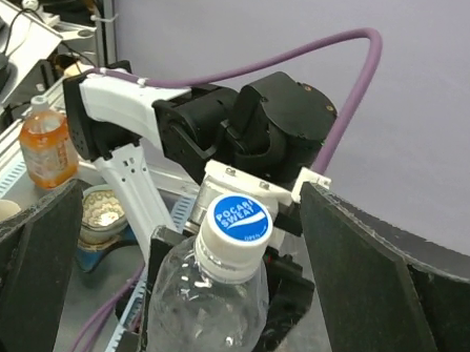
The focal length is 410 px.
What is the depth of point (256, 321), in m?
0.195
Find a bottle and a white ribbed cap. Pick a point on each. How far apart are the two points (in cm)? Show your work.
Bottle: pixel (209, 299), depth: about 18.7 cm
White ribbed cap: pixel (237, 226), depth: about 17.5 cm
Offset across the image: about 3.8 cm
Depth offset = 18.7 - 17.5 = 1.2 cm
Distance = sqrt(offset across the image^2 + depth offset^2) = sqrt(3.8^2 + 1.2^2) = 4.0 cm
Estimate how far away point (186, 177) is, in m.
0.920
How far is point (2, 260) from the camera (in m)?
0.087
